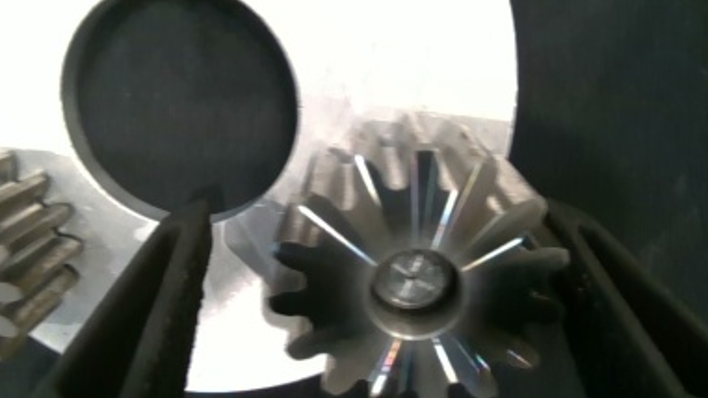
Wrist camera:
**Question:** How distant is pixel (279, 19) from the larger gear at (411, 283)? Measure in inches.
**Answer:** 2.3 in or so.

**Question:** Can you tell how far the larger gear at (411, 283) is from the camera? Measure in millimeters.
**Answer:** Depth: 101 mm.

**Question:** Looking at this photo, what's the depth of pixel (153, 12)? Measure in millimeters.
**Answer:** Its depth is about 127 mm.

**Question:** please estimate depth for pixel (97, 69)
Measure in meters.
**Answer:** Roughly 0.130 m.

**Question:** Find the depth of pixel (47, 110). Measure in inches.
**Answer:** I'd say 4.9 in.

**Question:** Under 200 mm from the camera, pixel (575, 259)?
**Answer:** yes

